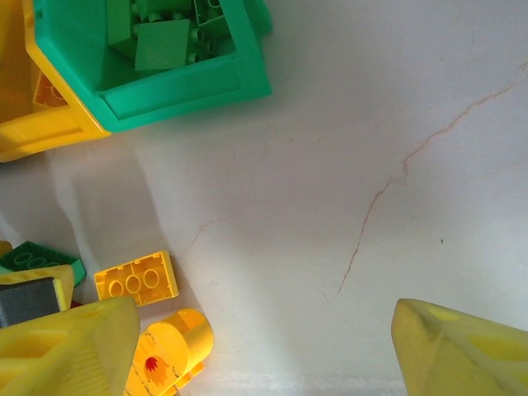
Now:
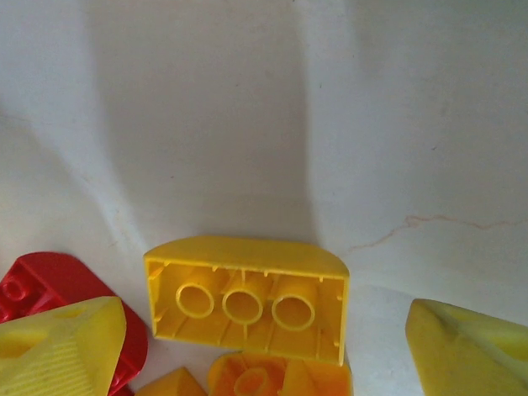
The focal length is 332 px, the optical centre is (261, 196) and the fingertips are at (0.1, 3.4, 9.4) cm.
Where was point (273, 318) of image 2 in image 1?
[144, 284]
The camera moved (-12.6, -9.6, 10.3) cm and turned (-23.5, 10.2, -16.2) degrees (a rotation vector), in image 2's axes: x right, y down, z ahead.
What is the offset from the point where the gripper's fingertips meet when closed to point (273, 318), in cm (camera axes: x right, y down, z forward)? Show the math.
In image 1: (144, 284)
Lens distortion: small
With the camera's turn undone = (144, 284) rotated by (23.5, -10.2, 16.2) degrees = (71, 100)
Parallax in y = 100 - 318 = -218 px
Pixels from centre = 100 - 196 = -96 px
Depth = (focal length · move down - pixels from centre · move ahead) / parallax = (332 · (-9.6) - (-96) · 10.3) / (-218) = (-3187.2 - (-988.8)) / (-218) = -2198.4 / (-218) = 10.1 cm
Right of the camera = (x - centre x) · depth / focal length = (273 - 261) · 10.1 / 332 = 0.4 cm
Down from the camera = (y - centre y) · depth / focal length = (318 - 196) · 10.1 / 332 = 3.7 cm
Offset = (right, down, depth) - fingertips = (0.4, 3.7, 10.1) - (0.1, 3.4, 9.4) = (0.3, 0.3, 0.7) cm
Between the fingers? yes
